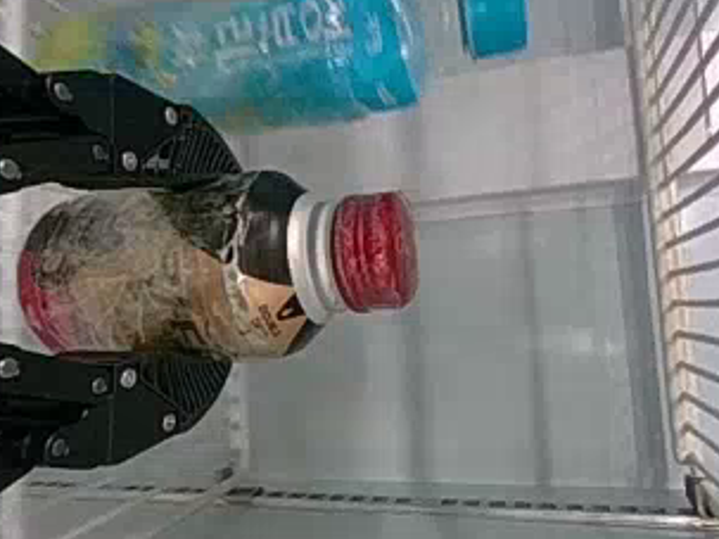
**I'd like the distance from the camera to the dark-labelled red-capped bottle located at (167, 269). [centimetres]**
14.6 cm

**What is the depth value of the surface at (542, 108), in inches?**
12.4 in

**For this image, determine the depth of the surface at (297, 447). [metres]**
0.365 m

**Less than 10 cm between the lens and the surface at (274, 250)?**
nope

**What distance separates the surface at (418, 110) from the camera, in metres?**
0.343 m

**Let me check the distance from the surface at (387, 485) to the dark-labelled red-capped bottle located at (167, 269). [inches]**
9.9 in

